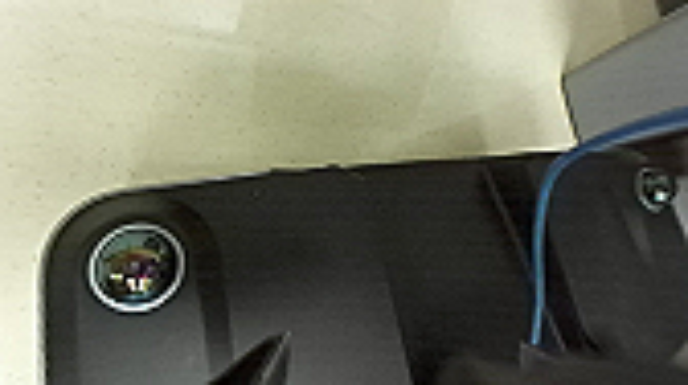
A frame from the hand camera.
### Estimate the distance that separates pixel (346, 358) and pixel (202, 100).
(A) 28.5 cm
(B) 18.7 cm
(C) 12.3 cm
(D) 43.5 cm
D

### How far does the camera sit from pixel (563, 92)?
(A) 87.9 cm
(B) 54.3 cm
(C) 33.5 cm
A

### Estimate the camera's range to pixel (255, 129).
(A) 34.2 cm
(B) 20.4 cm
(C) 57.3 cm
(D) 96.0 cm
C

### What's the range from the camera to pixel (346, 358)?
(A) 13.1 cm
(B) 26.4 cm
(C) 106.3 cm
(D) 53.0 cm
B

